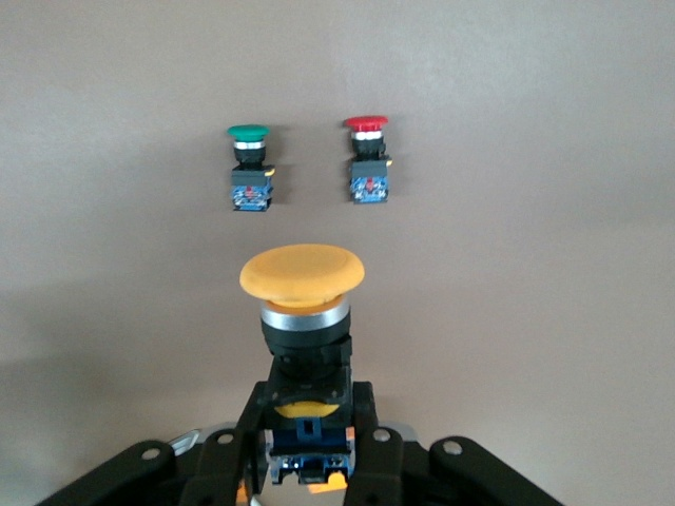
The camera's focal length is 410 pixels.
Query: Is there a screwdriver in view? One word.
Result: No
Query: From the camera, how far is the spot at column 379, row 290? Tell me briefly.
Result: Approximately 44.5 centimeters.
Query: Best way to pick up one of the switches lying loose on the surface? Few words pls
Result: grip the body, don't press the cap
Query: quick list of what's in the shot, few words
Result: green, red and yellow push buttons, black gripper
